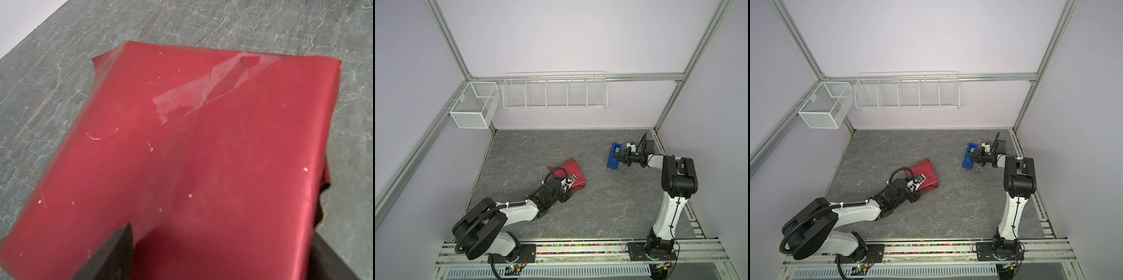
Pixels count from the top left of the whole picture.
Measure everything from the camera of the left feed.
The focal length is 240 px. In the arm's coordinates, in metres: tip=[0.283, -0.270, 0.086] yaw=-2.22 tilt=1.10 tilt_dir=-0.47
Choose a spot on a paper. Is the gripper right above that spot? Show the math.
Paper: at (198, 162)
Where the gripper would land: (207, 245)
Offset right in the picture ≈ -0.002 m
Offset up in the picture ≈ 0.030 m
Picture right, in the arm's axes = (cos(yaw), sin(yaw)) = (cos(-2.22), sin(-2.22)) = (-0.605, -0.797)
Picture up, in the arm's axes = (-sin(yaw), cos(yaw)) = (0.797, -0.605)
Move = offset right × picture right + offset up × picture up = -0.002 × (-0.605, -0.797) + 0.030 × (0.797, -0.605) = (0.025, -0.017) m
Target = tip + move = (0.283, -0.270) + (0.025, -0.017) = (0.308, -0.287) m
Length of the move = √(0.025² + (-0.017)²) = 0.030 m
Lined up (within 0.02 m)? 0.030 ≥ 0.02, so no
